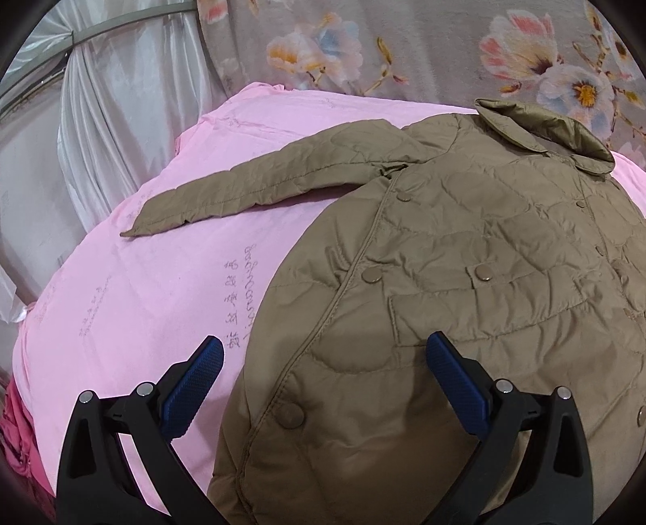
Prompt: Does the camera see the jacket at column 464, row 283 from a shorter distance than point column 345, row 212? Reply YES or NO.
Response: YES.

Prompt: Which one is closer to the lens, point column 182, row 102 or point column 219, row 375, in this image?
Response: Point column 219, row 375 is the nearer one.

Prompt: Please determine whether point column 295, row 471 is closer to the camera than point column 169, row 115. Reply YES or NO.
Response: YES.

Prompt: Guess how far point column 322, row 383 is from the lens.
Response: Approximately 4.1 inches.

